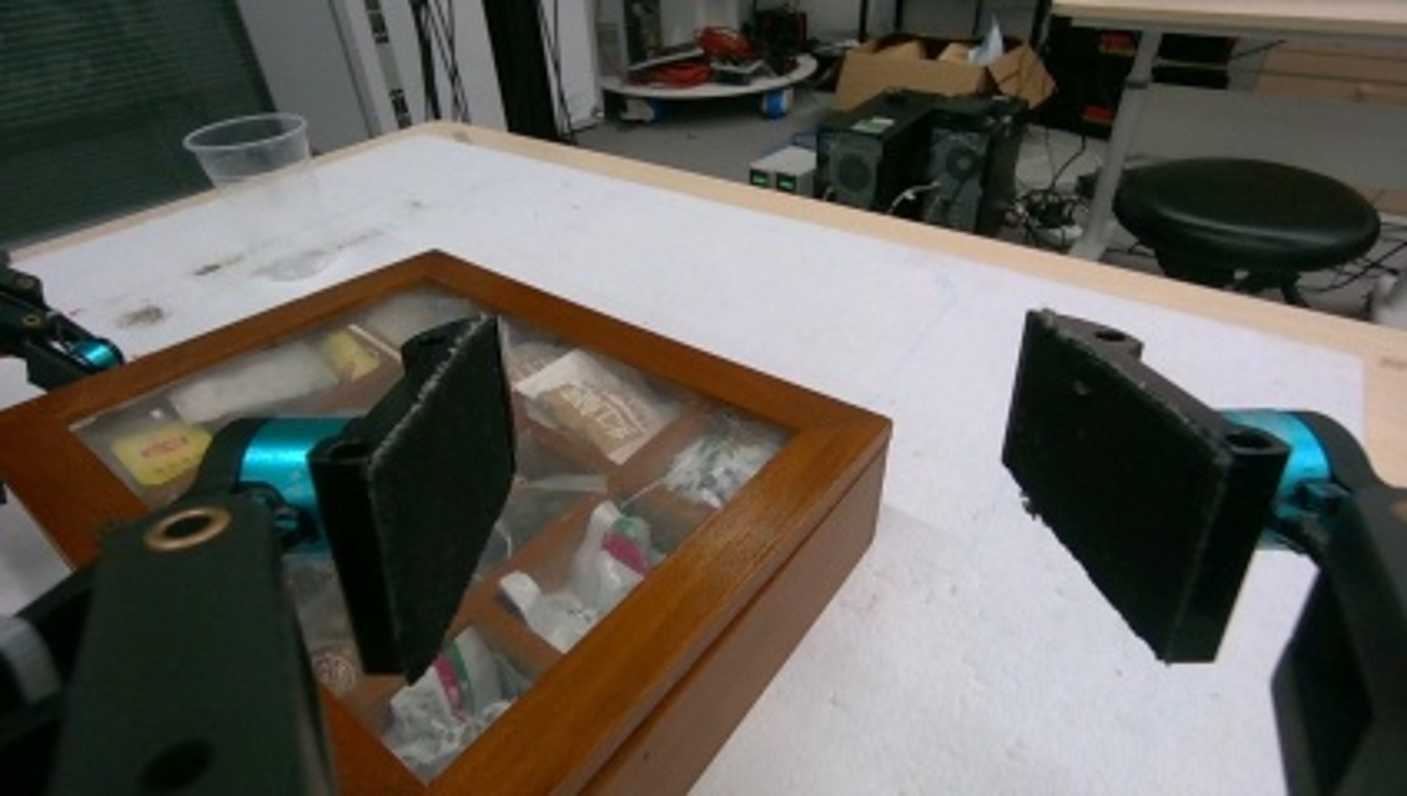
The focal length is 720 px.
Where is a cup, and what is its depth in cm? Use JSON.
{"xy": [250, 147], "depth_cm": 43.9}
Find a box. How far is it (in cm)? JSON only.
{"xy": [897, 61], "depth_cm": 238.7}
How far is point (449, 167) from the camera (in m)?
0.662
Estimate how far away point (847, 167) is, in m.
1.637
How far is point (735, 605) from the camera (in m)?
0.191
